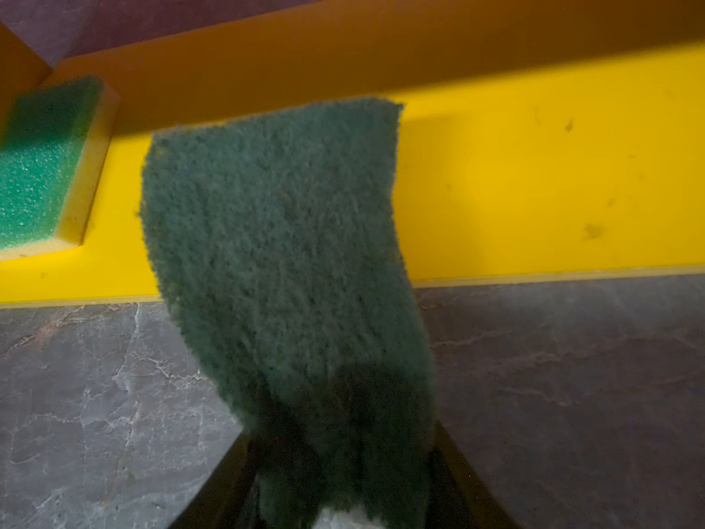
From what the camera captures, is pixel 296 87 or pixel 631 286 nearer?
pixel 631 286

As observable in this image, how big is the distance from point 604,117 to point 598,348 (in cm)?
10.1

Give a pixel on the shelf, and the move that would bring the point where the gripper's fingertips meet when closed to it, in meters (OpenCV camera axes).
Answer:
(561, 184), offset (0.099, -0.083, 0.044)

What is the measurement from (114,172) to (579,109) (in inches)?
10.57

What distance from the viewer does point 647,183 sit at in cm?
13.5

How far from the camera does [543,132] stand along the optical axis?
0.149 metres

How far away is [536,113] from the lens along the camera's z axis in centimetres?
15.3

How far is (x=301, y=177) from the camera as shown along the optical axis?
77mm

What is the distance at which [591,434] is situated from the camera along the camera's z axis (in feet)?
0.395

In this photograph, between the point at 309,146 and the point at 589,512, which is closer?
the point at 309,146

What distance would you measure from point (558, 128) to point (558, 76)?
31 mm

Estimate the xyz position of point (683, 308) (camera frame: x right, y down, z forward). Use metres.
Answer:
(0.136, 0.017, 0.129)

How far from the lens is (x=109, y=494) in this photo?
13.7cm

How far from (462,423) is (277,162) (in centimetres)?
11.9

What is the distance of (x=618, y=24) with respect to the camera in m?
0.162

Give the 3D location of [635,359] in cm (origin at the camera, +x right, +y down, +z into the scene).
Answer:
(11.4, 3.6, 12.6)

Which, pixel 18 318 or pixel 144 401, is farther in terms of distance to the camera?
pixel 18 318

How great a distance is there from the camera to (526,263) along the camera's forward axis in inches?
5.21
